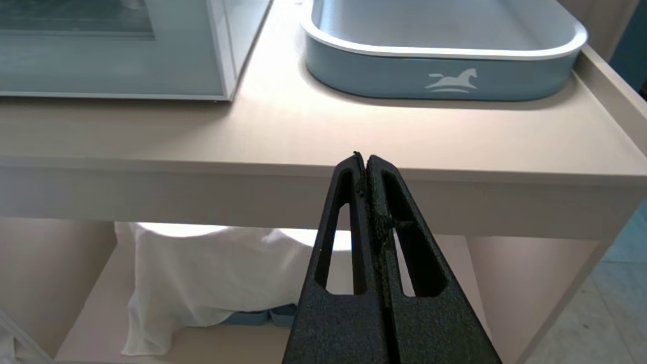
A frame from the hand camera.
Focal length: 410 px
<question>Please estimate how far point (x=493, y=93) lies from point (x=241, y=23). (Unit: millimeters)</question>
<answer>306 millimeters</answer>
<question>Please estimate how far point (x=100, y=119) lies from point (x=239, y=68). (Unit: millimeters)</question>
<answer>159 millimeters</answer>
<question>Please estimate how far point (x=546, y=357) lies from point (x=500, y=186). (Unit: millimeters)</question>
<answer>1009 millimeters</answer>
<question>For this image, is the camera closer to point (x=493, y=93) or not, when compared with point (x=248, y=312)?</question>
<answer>yep</answer>
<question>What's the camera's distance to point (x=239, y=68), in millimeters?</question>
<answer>488 millimeters</answer>
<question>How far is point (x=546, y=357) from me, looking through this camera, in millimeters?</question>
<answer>1144 millimeters</answer>
